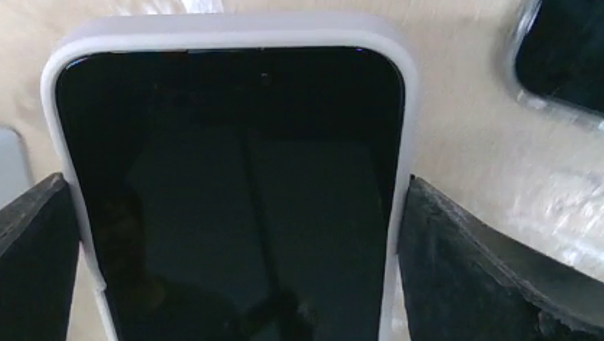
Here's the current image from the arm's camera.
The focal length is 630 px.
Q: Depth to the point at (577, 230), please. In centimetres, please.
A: Its depth is about 22.0 cm.
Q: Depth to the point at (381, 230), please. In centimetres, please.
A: Its depth is about 14.3 cm.
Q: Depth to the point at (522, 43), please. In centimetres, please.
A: Its depth is about 19.7 cm.
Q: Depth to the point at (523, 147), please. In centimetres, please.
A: Its depth is about 21.4 cm.
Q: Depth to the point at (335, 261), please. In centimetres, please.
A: Its depth is about 14.9 cm.
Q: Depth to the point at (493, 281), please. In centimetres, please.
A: Its depth is about 9.3 cm.
